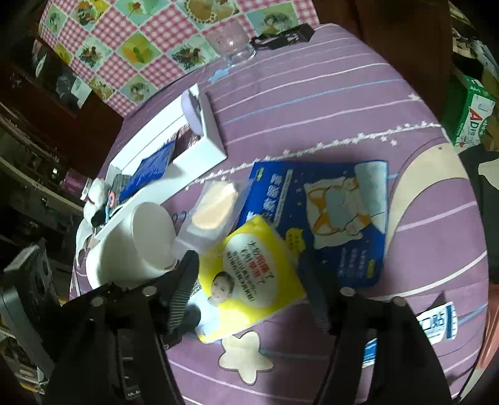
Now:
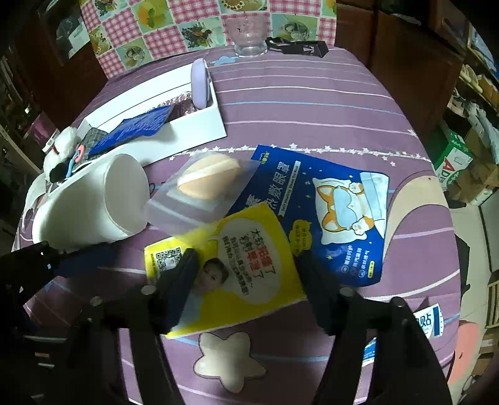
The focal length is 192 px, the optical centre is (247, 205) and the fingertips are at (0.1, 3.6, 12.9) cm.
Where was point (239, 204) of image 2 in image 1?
[240, 223]
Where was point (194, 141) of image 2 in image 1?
[201, 170]
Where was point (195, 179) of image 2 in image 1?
[204, 212]
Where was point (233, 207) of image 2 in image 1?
[234, 226]
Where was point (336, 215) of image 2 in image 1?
[329, 217]
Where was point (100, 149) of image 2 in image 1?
[127, 193]
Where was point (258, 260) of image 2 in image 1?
[258, 268]
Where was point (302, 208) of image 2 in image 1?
[294, 216]
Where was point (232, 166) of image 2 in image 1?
[229, 192]
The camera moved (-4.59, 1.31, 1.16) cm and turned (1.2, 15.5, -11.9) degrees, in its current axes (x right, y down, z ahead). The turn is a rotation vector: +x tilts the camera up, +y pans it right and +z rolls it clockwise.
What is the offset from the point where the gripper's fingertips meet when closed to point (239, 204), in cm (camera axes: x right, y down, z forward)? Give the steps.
In image 1: (240, 223)
Lens distortion: small
With the camera's turn undone = (240, 223) rotated by (-1.2, -15.5, 11.9) degrees = (182, 221)
Parallax in x = 182 - 239 = -57 px
Pixels from centre = 182 - 247 = -65 px
Depth = (focal length * move right - pixels from centre * move ahead) / parallax = (192 * (-4.59) - (-65) * 1.16) / (-57) = (-881.28 - (-75.4)) / (-57) = -805.88 / (-57) = 14.1 cm
Right of the camera = (x - centre x) * depth / focal length = (239 - 247) * 14.1 / 192 = -0.6 cm
Down from the camera = (y - centre y) * depth / focal length = (204 - 205) * 14.1 / 192 = -0.1 cm
From the fingertips = (right, down, depth) - fingertips = (-0.6, -0.1, 14.1) - (0.1, 3.6, 12.9) = (-0.7, -3.7, 1.2) cm
Between the fingers? no
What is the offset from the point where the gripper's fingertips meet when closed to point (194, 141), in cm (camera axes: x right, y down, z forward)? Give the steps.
In image 1: (201, 170)
Lens distortion: small
With the camera's turn undone = (201, 170) rotated by (-1.2, -15.5, 11.9) degrees = (151, 155)
Parallax in x = 151 - 194 = -43 px
Pixels from centre = 151 - 247 = -96 px
Depth = (focal length * move right - pixels from centre * move ahead) / parallax = (192 * (-4.59) - (-96) * 1.16) / (-43) = (-881.28 - (-111.36)) / (-43) = -769.92 / (-43) = 17.9 cm
Right of the camera ~ -5.3 cm
Down from the camera ~ -6.3 cm
From the fingertips = (right, down, depth) - fingertips = (-5.3, -6.3, 17.9) - (0.1, 3.6, 12.9) = (-5.4, -9.9, 5.0) cm
Between the fingers? no
